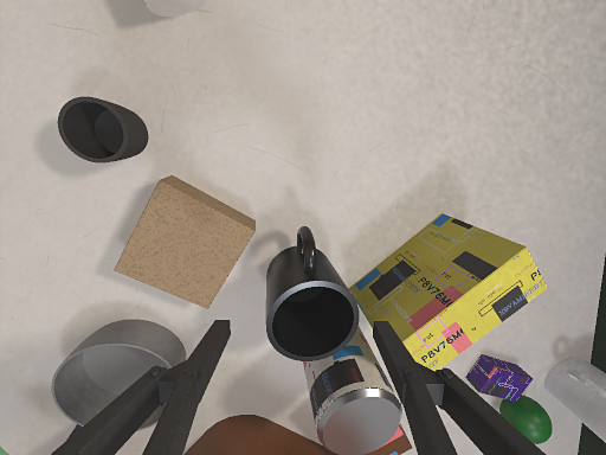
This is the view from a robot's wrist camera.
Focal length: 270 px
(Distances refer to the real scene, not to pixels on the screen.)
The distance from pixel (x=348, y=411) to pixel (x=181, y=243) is 19.1 centimetres.
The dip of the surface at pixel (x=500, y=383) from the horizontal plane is 0°.
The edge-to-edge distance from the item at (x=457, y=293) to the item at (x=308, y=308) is 2.1 centimetres.
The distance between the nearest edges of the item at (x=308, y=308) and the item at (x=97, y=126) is 14.3 centimetres.
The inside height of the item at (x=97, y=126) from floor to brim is 3.5 centimetres.
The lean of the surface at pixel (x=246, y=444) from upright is 0°.
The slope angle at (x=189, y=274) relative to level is 0°.
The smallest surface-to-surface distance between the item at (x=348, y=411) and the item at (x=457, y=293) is 1.8 centimetres.
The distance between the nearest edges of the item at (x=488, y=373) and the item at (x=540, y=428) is 0.7 centimetres.
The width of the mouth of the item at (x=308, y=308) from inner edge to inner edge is 6.7 centimetres.
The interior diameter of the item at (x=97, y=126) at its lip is 3.7 centimetres.
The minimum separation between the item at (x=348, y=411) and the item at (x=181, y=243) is 10.9 centimetres.
